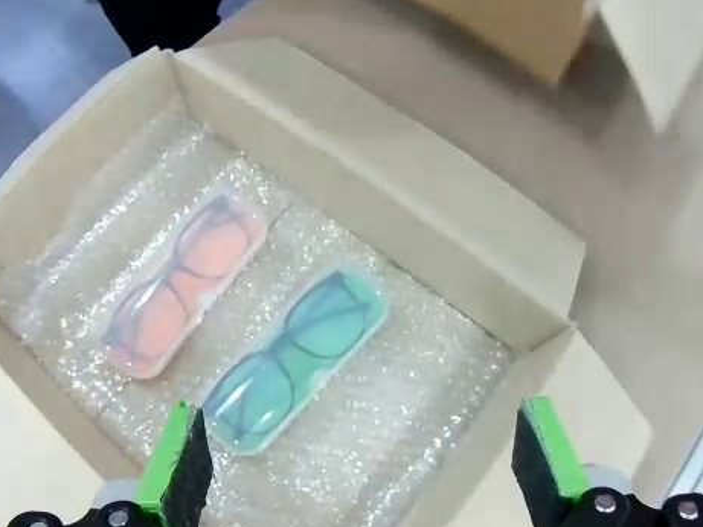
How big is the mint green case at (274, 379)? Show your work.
Actual size: about 15.7 cm
Edges: (219, 439), (367, 280)
Apparent size = sqrt((367 - 219)^2 + (439 - 280)^2) = 217 px
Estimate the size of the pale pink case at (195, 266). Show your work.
Actual size: about 16.8 cm
Edges: (117, 366), (245, 204)
Apparent size = sqrt((245 - 117)^2 + (366 - 204)^2) = 206 px
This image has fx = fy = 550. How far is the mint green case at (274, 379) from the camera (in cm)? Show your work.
Distance from the camera = focal length * actual size / apparent size = 550 * 15.7 / 217 = 39.8 cm
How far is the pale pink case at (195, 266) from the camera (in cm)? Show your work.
Distance from the camera = focal length * actual size / apparent size = 550 * 16.8 / 206 = 44.9 cm
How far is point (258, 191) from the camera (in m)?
0.46
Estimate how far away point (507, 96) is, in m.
0.50
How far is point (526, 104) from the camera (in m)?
0.49
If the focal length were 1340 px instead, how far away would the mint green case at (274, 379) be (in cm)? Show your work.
Distance from the camera = focal length * actual size / apparent size = 1340 * 15.7 / 217 = 96.9 cm
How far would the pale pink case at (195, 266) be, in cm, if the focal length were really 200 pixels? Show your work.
Distance from the camera = focal length * actual size / apparent size = 200 * 16.8 / 206 = 16.3 cm
